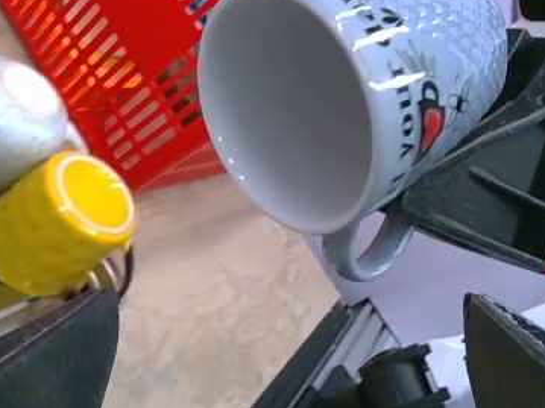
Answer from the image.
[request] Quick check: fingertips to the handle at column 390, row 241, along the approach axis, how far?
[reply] About 4.1 centimeters.
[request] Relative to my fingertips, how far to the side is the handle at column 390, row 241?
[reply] Right: 3.2 centimeters.
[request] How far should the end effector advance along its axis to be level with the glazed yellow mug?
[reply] About 18.8 centimeters.
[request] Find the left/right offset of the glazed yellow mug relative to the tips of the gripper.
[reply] Left: 16.8 centimeters.
